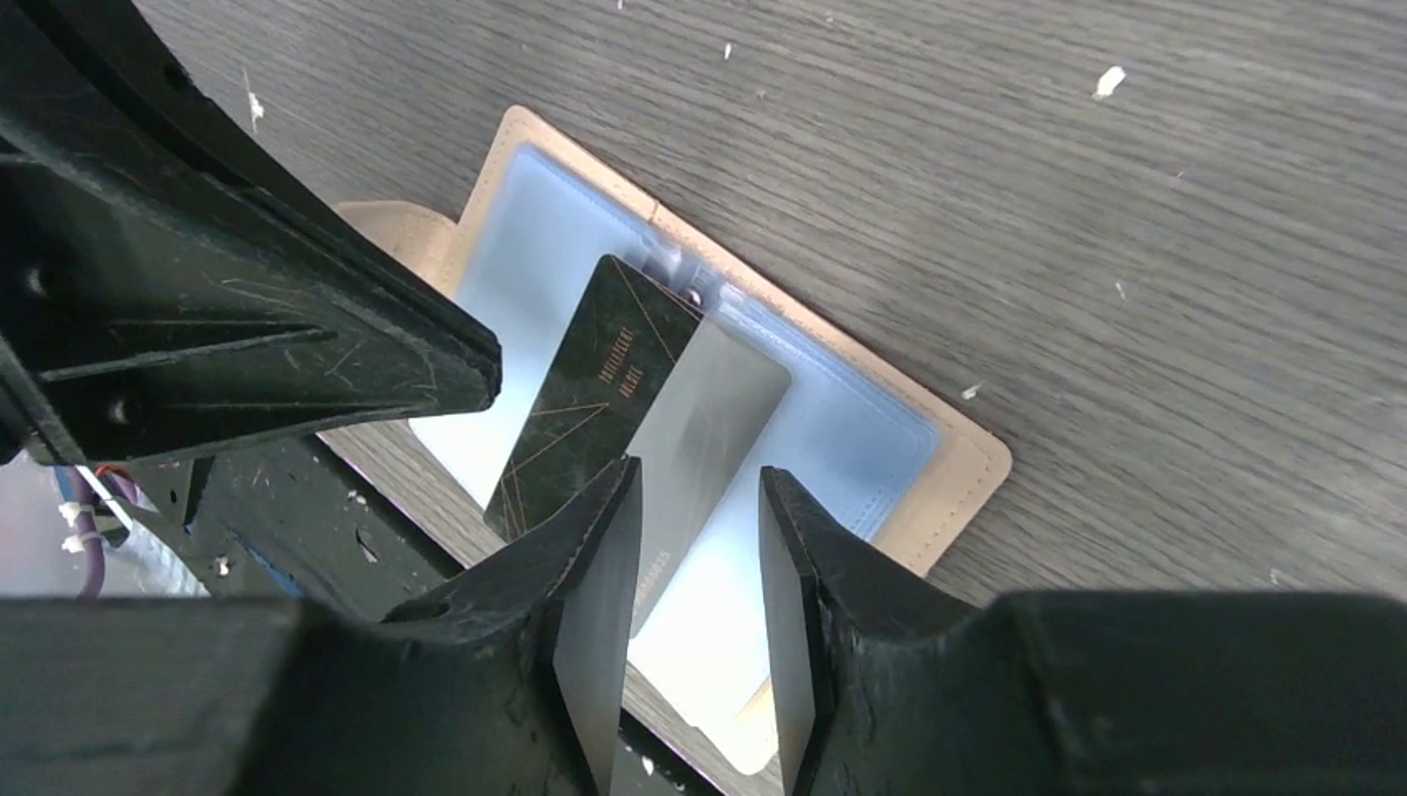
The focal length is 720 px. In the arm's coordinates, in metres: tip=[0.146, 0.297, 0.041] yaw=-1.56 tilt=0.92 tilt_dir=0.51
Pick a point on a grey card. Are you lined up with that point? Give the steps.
Grey card: pixel (720, 397)
Spot straight below the gripper: (743, 464)
Error right in the picture ~ -0.006 m
Error up in the picture ~ 0.016 m
Picture right, in the arm's axes = (cos(yaw), sin(yaw)) = (cos(-1.56), sin(-1.56)) = (0.011, -1.000)
Picture up, in the arm's axes = (-sin(yaw), cos(yaw)) = (1.000, 0.011)
Move = error right * picture right + error up * picture up = -0.006 * (0.011, -1.000) + 0.016 * (1.000, 0.011) = (0.016, 0.006) m
Goal = tip + move = (0.146, 0.297) + (0.016, 0.006) = (0.162, 0.303) m
Distance to move = sqrt(0.016**2 + 0.006**2) = 0.017 m
Lined up (within 0.02 m)? 0.017 < 0.02, so yes
